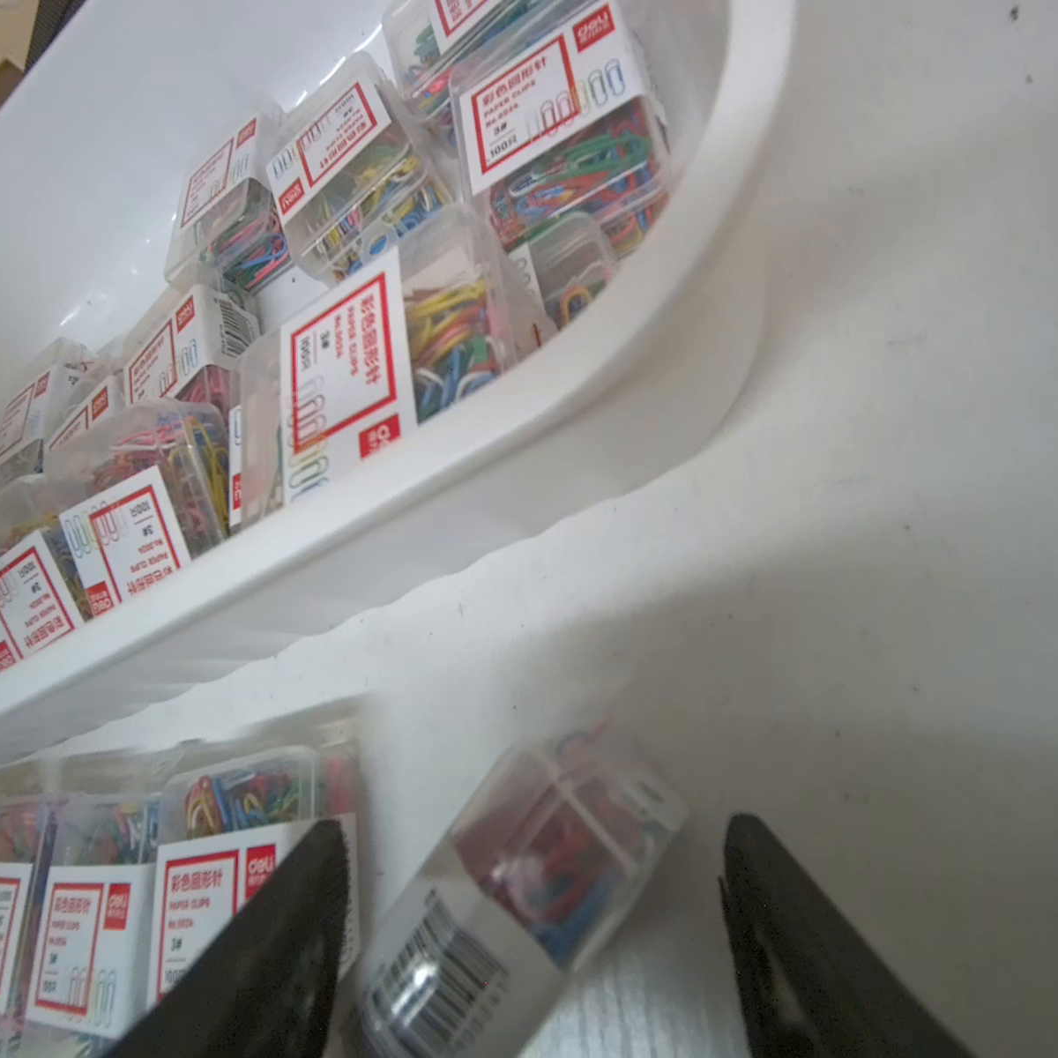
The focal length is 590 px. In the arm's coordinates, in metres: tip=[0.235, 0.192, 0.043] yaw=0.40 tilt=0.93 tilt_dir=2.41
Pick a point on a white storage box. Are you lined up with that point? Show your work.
White storage box: pixel (33, 255)
Spot straight below the gripper: (618, 832)
Gap right in the picture ≈ -0.277 m
Gap up in the picture ≈ 0.225 m
Picture right, in the arm's axes = (cos(yaw), sin(yaw)) = (cos(0.40), sin(0.40)) = (0.921, 0.389)
Picture up, in the arm's axes = (-sin(yaw), cos(yaw)) = (-0.389, 0.921)
Move = gap right * picture right + gap up * picture up = -0.277 * (0.921, 0.389) + 0.225 * (-0.389, 0.921) = (-0.343, 0.099) m
New position = tip + move = (0.235, 0.192) + (-0.343, 0.099) = (-0.108, 0.291) m
Distance to move = sqrt((-0.343)^2 + 0.099^2) = 0.357 m
Lined up (within 0.02 m)? 0.357 >= 0.02, so no
